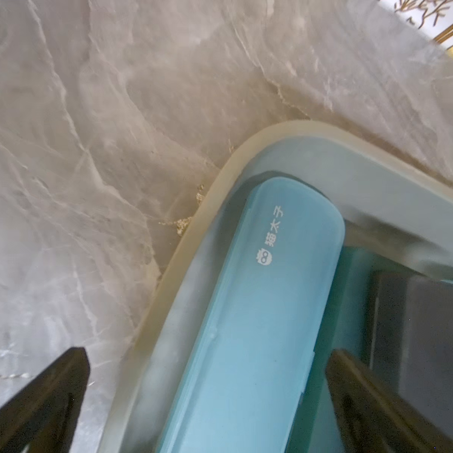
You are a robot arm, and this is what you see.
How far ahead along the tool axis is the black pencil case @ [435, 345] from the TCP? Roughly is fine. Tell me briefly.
4 cm forward.
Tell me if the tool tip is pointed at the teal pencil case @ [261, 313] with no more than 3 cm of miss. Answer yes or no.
No.
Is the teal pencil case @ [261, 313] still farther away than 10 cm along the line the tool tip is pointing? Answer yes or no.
No.
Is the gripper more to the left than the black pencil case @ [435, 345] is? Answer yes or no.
Yes.
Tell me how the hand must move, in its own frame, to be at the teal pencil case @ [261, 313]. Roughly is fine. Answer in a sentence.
The fingertips will meet the teal pencil case @ [261, 313] after a gripper-frame move of 4 cm right, 3 cm down and 6 cm forward.
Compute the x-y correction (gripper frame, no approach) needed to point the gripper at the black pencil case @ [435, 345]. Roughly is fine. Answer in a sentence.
Move the gripper 14 cm right and 4 cm down.
